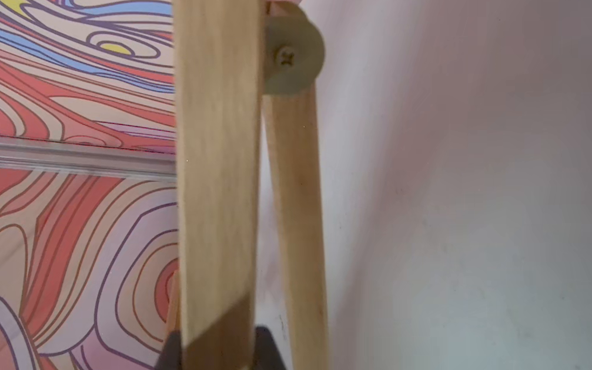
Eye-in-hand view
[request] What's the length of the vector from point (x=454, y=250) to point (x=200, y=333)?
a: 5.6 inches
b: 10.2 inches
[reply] a: 5.6 inches
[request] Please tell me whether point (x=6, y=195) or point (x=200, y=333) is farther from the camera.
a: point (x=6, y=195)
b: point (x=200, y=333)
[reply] a: point (x=6, y=195)
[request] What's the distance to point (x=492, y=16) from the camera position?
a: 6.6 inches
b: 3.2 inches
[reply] a: 6.6 inches
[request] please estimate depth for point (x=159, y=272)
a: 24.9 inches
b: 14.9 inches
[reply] a: 24.9 inches
